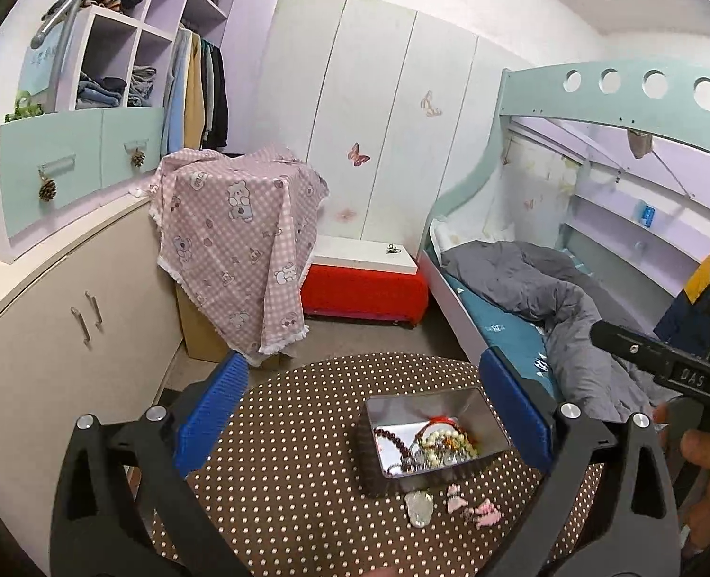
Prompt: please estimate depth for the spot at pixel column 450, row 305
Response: 1350mm.

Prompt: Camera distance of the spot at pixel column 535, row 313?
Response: Its depth is about 1111mm.

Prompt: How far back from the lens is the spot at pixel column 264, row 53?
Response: I'd estimate 1097mm.

